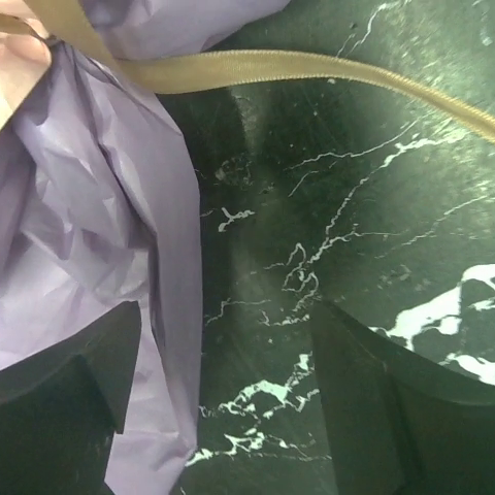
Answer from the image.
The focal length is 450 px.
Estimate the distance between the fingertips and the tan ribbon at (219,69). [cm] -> The gap is 8.1 centimeters.
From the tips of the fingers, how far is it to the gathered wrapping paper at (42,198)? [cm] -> Around 6.7 centimeters to the gathered wrapping paper at (42,198).
